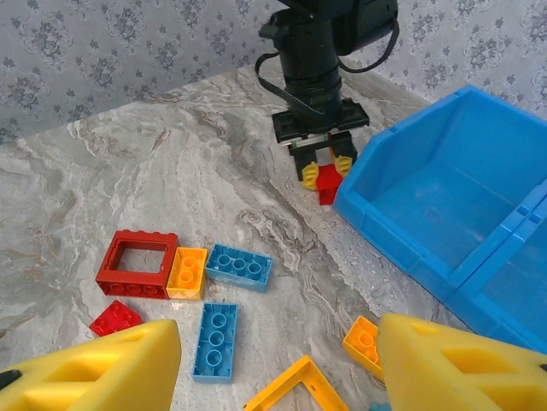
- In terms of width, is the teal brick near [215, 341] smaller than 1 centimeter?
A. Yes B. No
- B. No
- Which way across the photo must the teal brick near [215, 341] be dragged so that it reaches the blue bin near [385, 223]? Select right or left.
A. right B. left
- A. right
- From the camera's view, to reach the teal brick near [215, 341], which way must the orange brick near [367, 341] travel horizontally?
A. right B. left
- B. left
